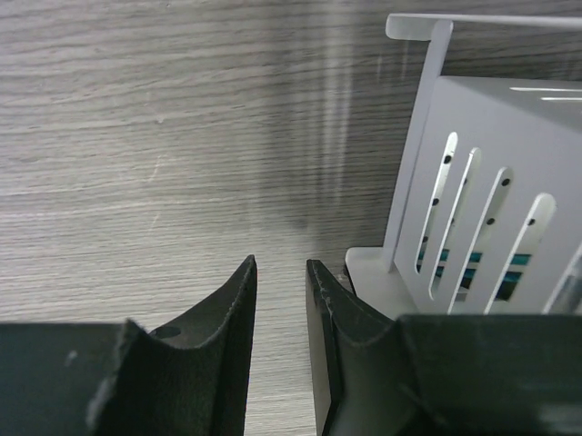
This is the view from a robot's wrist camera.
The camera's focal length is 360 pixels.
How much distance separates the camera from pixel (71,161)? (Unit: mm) 142 mm
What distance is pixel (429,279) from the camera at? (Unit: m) 0.128 m
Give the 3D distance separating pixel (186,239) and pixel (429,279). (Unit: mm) 105 mm
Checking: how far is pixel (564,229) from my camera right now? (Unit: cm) 7.4 cm
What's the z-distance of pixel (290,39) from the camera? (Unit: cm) 12.6 cm
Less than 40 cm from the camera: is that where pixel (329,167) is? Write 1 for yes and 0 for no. 1
